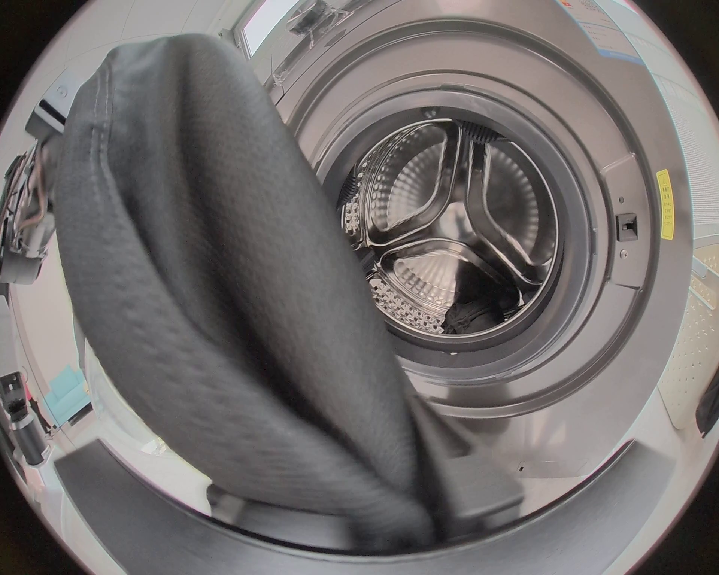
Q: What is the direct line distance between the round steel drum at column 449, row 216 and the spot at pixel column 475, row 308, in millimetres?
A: Roughly 209 millimetres.
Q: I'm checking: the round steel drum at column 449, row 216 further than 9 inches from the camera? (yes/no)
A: Yes.
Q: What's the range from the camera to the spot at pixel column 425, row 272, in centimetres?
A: Roughly 50.0 centimetres.
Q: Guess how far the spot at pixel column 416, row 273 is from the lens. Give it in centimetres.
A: Roughly 51.7 centimetres.
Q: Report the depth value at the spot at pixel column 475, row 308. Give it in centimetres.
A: Roughly 37.0 centimetres.
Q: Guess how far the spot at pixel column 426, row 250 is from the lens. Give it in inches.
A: Roughly 18.5 inches.
